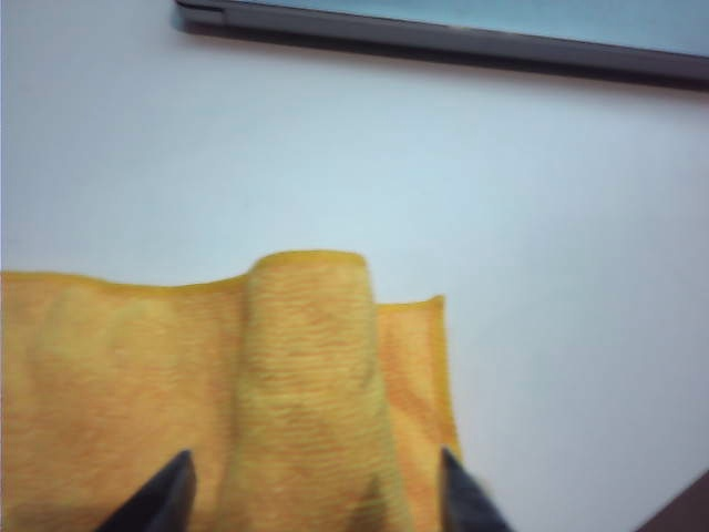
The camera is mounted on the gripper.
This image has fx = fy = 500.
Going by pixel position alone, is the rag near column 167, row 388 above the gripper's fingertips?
Yes

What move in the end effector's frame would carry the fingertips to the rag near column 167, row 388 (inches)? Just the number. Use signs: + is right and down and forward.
-2.1, 1.3, 2.3

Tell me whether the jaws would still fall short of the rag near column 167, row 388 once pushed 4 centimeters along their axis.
Yes

